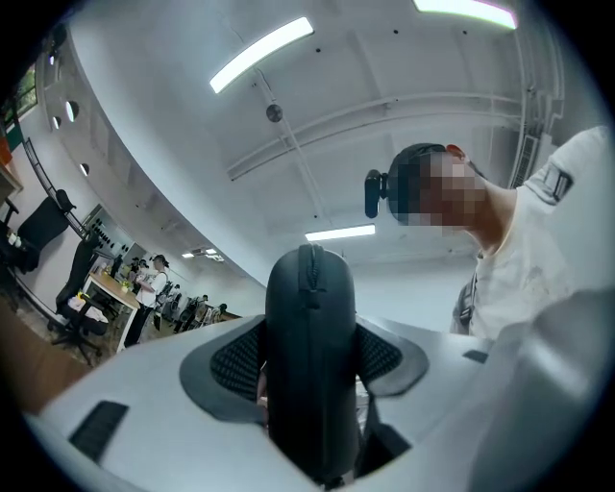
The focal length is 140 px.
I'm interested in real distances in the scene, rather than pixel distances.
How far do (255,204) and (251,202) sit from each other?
0.111 metres

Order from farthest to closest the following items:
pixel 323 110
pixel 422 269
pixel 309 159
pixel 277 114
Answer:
pixel 422 269
pixel 309 159
pixel 323 110
pixel 277 114

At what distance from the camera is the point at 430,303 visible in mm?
2239

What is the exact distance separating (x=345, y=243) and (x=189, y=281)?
6.502 metres

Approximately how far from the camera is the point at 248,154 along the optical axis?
2267mm

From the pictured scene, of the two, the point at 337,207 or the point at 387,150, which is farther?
the point at 337,207

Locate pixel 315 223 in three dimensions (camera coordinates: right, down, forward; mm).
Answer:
(215, -444, 3124)

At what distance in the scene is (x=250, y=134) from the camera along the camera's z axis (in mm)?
1980

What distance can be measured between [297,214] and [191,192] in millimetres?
2036

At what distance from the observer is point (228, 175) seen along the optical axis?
2.499 metres

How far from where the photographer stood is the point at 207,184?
212.9cm

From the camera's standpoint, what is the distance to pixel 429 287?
241.8cm

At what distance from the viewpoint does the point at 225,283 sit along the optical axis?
498.4 centimetres

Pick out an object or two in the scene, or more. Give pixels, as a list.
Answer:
- case (309, 328)

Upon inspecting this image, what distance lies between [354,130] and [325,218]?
1.708 meters

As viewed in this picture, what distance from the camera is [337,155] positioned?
1.992 meters

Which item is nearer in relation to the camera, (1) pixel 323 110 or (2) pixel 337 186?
(1) pixel 323 110

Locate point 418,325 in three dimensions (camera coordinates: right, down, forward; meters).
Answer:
(2.142, 1.554, 2.130)
